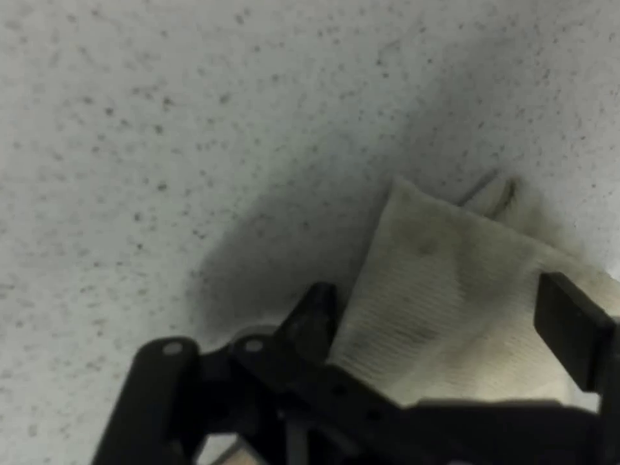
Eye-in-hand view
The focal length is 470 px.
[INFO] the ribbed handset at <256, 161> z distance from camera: Not in the image
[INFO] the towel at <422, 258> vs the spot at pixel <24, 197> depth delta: 5 cm
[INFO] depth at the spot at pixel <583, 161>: 18 cm
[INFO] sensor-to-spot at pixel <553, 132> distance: 17 cm
